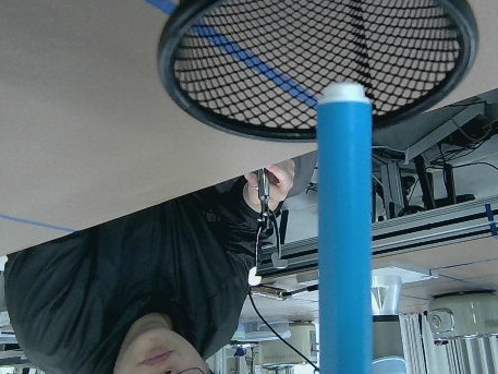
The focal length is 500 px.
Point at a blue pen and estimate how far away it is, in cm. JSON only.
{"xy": [344, 256], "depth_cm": 12.7}
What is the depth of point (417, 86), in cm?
16.9
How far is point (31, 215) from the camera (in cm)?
56.5
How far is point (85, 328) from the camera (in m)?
0.84
